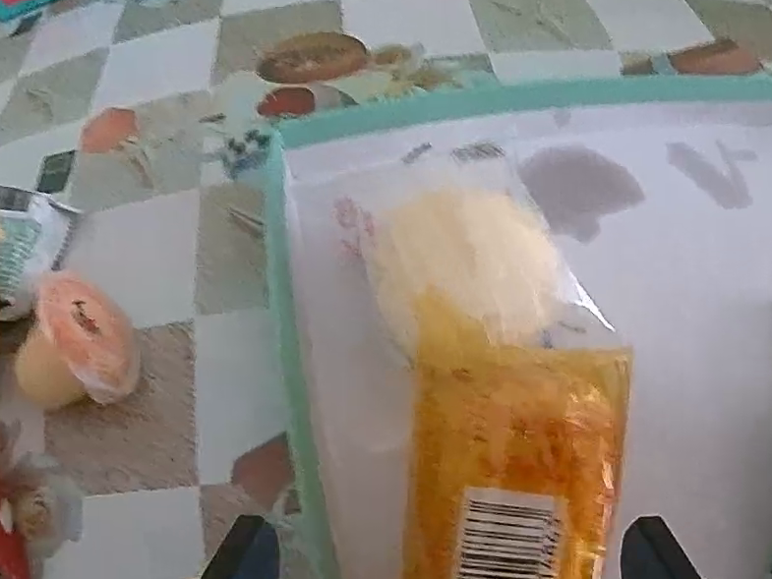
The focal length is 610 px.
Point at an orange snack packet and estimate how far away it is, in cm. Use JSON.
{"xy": [508, 521], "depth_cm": 13.0}
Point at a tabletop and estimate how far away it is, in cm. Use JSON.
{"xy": [135, 442], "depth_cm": 19.0}
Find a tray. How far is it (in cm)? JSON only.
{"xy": [284, 305], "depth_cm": 18.2}
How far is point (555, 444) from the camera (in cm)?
13.8
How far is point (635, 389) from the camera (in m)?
0.201
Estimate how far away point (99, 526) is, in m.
0.179
